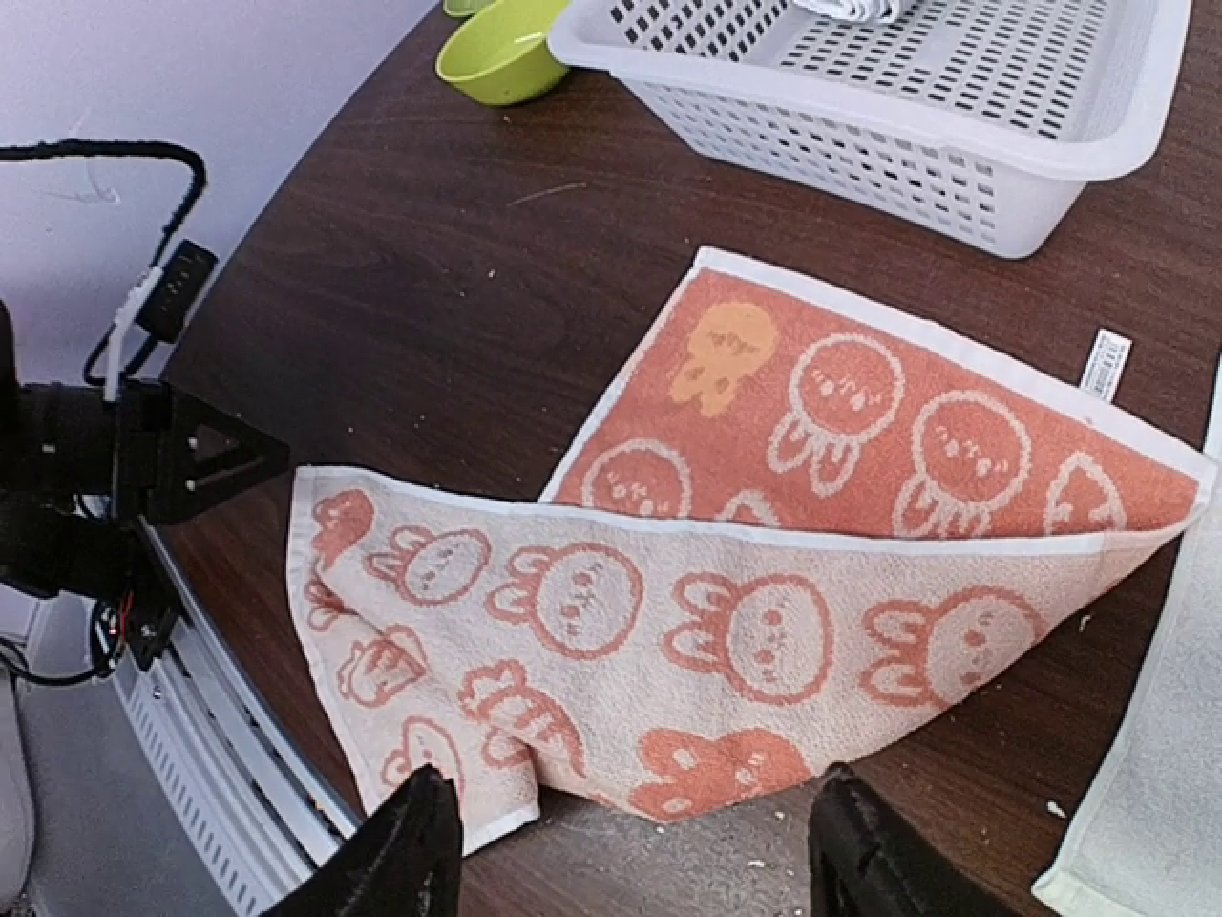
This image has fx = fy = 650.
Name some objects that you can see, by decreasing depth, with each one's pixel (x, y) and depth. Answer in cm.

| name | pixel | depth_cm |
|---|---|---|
| green bowl | [501, 56] | 43.7 |
| orange bunny towel | [804, 520] | 24.4 |
| white plastic basket | [978, 123] | 15.7 |

